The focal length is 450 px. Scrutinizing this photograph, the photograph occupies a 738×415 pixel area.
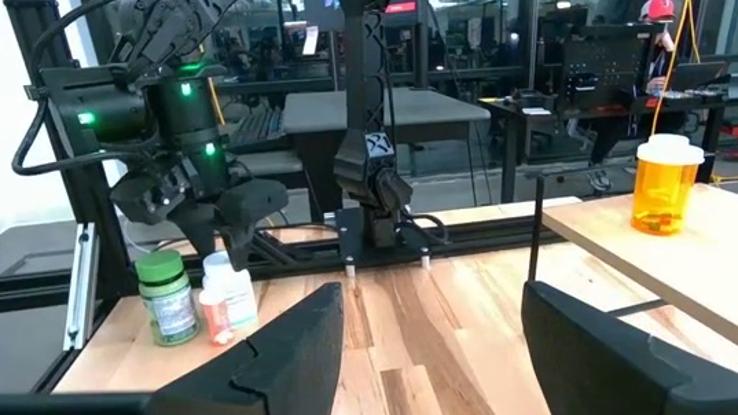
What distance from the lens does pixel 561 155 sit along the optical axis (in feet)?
9.81

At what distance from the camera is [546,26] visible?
3369 millimetres

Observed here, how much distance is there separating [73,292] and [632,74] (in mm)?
2360

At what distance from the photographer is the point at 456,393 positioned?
384 mm

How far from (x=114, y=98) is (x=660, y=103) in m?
2.38

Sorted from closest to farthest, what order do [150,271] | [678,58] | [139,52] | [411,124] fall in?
1. [139,52]
2. [150,271]
3. [411,124]
4. [678,58]

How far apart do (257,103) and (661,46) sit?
107.06 inches

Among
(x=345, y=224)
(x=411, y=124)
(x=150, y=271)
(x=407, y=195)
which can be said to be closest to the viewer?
(x=150, y=271)

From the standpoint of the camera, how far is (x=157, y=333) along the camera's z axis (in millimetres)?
483

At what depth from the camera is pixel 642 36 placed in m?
2.04

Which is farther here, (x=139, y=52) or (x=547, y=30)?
(x=547, y=30)

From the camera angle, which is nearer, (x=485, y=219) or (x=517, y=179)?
(x=485, y=219)

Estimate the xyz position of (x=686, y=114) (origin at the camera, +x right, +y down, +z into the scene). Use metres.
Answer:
(1.792, -0.525, 2.395)

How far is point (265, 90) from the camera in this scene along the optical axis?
354.0 cm

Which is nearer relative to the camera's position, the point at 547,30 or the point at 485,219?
the point at 485,219

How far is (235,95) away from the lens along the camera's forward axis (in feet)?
11.62

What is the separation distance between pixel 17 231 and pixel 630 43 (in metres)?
3.92

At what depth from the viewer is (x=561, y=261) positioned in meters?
0.59

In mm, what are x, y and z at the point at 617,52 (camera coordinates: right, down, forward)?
(1179, -732, 2043)

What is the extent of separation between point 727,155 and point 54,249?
4.81 meters

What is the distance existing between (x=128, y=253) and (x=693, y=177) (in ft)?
2.07

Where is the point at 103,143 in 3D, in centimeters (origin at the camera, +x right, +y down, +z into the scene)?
(-22.3, -5.3, 39.0)

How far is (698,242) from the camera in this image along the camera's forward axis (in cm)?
31.7
